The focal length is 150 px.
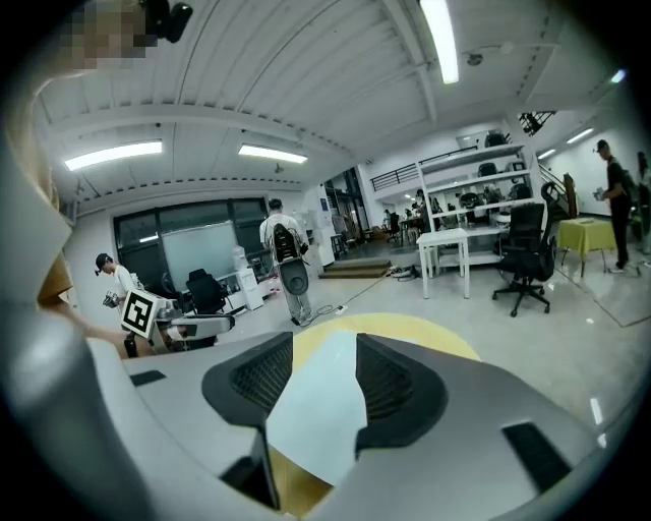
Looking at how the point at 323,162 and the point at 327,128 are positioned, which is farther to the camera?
the point at 323,162

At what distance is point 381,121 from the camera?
7.314ft

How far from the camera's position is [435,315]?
141.2cm

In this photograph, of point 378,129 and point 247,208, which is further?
point 247,208

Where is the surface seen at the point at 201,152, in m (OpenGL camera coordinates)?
(-2.013, 1.769, -1.855)

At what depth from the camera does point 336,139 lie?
2.70 meters

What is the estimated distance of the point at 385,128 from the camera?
2.46 m

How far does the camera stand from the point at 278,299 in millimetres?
3367

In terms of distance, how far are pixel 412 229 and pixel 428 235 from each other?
312.6cm

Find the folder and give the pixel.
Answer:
(320,406)

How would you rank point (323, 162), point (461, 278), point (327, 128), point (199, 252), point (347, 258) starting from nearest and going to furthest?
point (461, 278) → point (327, 128) → point (199, 252) → point (323, 162) → point (347, 258)

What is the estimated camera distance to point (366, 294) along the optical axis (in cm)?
250.0

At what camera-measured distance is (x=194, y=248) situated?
294.9 centimetres

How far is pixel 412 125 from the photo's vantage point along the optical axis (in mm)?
2352

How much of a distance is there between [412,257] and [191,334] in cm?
353.0

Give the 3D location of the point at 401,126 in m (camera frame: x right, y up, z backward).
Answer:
(1.606, 2.723, -2.401)

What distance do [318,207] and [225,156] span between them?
343.8 cm

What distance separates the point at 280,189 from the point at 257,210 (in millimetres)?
881
